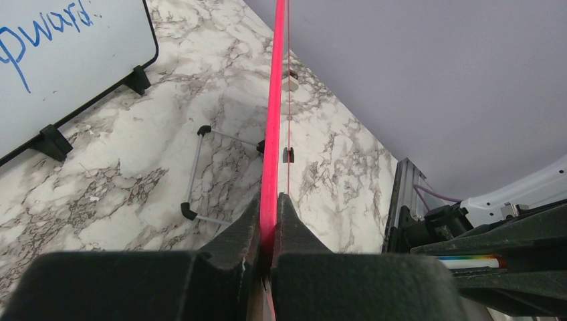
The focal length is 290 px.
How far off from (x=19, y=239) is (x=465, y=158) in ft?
3.007

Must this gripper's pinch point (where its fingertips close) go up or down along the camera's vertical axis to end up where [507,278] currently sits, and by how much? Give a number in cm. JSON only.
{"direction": "down", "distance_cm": 4.4}

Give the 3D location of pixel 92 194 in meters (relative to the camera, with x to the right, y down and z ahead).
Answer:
(-0.207, 0.032, 0.307)

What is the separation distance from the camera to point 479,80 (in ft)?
2.256

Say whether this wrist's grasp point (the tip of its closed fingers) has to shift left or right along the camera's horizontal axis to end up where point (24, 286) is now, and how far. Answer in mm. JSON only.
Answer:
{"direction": "left", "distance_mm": 22}

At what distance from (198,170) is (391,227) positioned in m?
0.431

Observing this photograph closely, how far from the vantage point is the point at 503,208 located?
486 mm

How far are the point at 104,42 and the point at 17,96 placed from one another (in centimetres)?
11.7

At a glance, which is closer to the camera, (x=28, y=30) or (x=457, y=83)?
(x=28, y=30)

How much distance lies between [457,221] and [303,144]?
321mm

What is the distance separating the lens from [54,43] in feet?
0.925

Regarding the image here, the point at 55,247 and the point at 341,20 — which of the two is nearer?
the point at 55,247

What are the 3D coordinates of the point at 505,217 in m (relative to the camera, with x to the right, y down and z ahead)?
(0.365, 0.090, 0.478)

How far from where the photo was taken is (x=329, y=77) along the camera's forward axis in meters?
0.829

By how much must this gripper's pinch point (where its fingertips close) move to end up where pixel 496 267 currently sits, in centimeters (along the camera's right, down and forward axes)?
(13.5, 4.4, 2.5)

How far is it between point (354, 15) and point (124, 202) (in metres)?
0.678

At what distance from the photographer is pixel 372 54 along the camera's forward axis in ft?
2.469

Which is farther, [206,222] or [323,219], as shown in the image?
[323,219]

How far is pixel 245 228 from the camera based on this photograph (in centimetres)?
9.5

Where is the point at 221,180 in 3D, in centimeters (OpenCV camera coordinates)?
(-9.4, 2.4, 42.1)

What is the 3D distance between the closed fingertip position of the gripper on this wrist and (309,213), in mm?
358

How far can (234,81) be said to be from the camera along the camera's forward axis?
56.3 centimetres

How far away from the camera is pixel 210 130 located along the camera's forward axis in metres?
0.456

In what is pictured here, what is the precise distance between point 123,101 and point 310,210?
330 millimetres

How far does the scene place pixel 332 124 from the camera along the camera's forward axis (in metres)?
0.713

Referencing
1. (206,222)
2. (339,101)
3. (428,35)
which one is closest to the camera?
(206,222)

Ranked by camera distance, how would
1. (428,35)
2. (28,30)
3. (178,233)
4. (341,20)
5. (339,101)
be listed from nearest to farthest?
(28,30), (178,233), (428,35), (341,20), (339,101)
